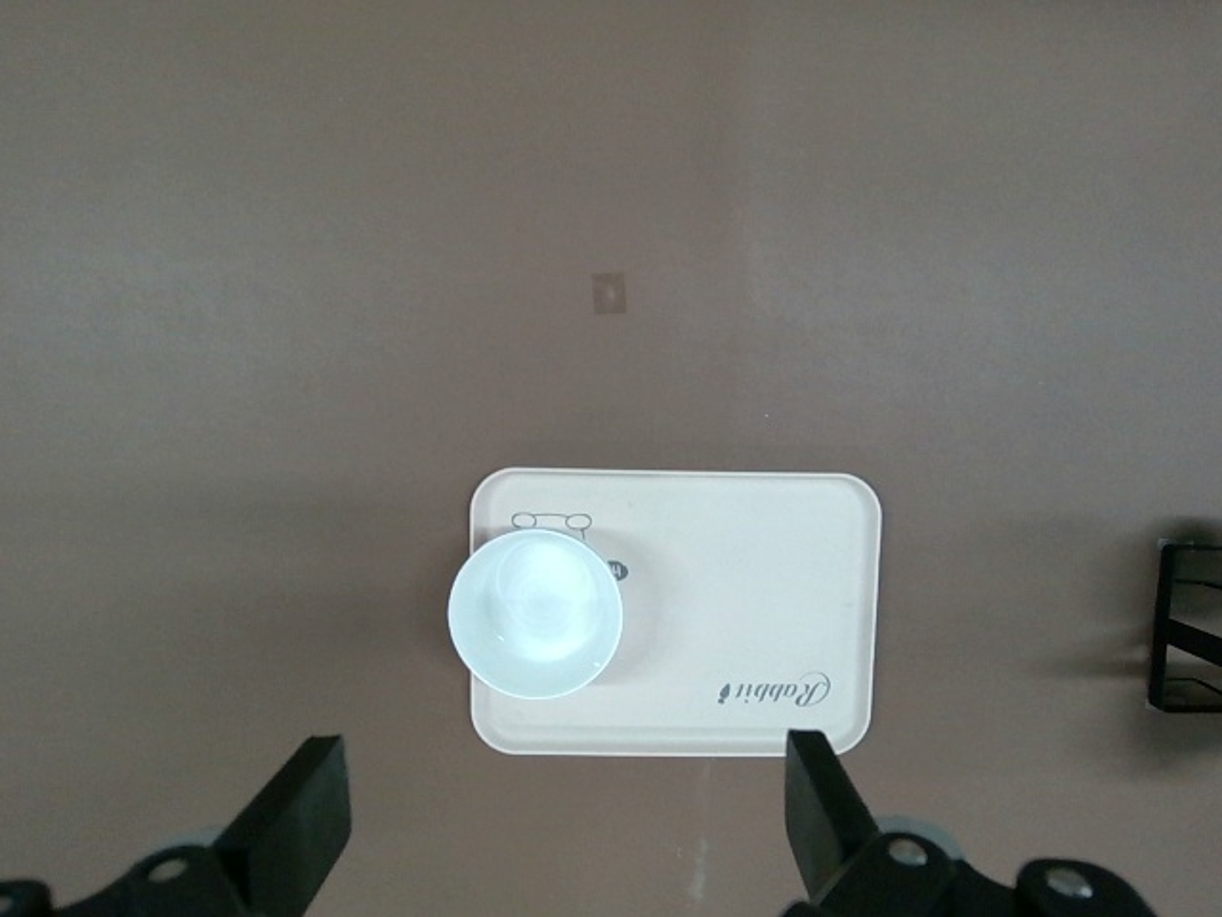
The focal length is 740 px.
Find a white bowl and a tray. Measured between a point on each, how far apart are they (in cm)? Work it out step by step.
White bowl: at (537, 610), depth ≈ 54.9 cm
Tray: at (745, 572), depth ≈ 56.3 cm
Gap in the image plane ≈ 15.9 cm
Depth gap = 56.3 - 54.9 = 1.4 cm
Total distance = √(gap in the image plane² + depth gap²) = √(15.9² + 1.4²) = 16.0 cm
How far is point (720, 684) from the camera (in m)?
0.57
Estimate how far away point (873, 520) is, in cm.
55.9
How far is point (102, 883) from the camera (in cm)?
58.1
